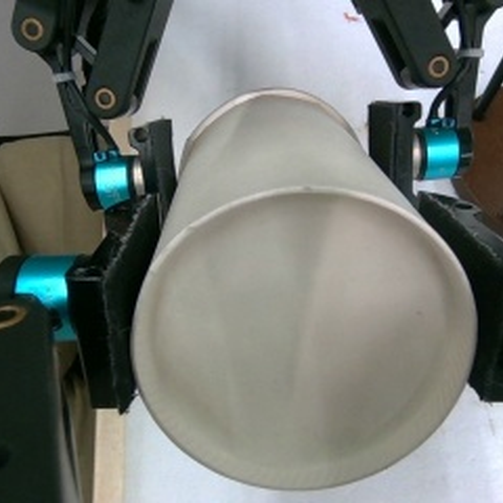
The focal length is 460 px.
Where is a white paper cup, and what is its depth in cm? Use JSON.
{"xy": [304, 317], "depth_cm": 7.1}
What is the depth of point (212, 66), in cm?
29.2
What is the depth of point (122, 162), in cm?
12.1
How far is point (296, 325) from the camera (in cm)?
7.1
